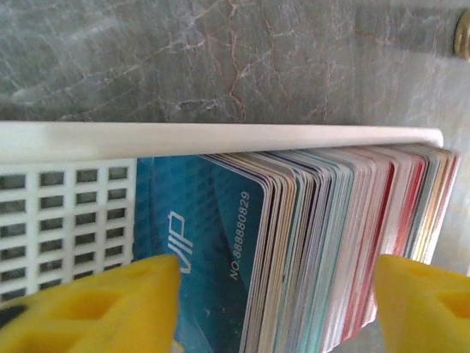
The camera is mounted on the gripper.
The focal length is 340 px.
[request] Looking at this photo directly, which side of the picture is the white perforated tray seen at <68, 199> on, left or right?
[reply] left
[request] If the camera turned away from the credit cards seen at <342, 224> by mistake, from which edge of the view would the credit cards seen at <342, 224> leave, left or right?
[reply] right
